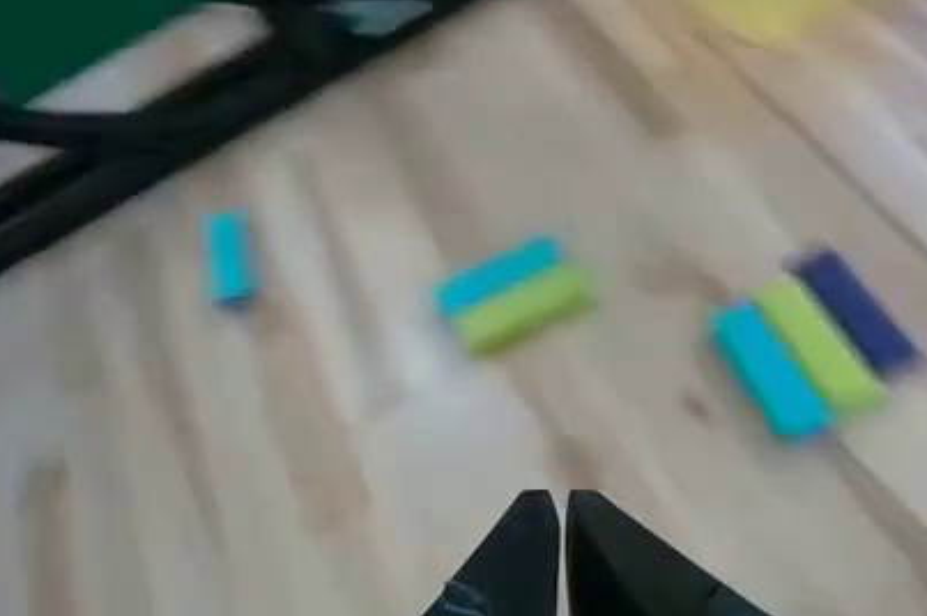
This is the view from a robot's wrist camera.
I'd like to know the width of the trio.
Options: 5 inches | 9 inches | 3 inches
3 inches
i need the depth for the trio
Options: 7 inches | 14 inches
14 inches
